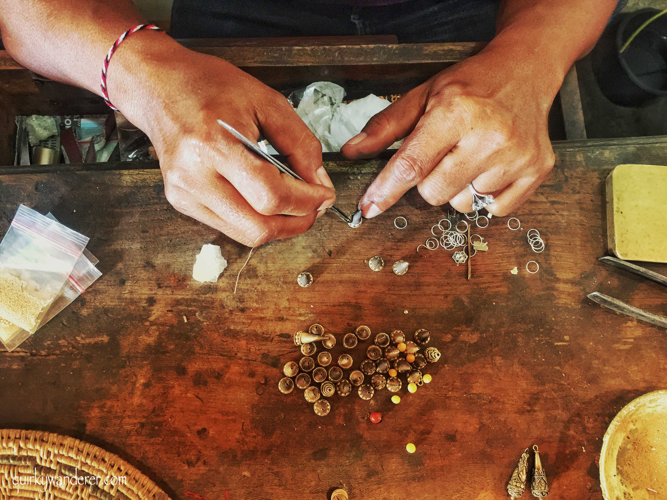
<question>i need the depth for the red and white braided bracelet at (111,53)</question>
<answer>31.6cm.</answer>
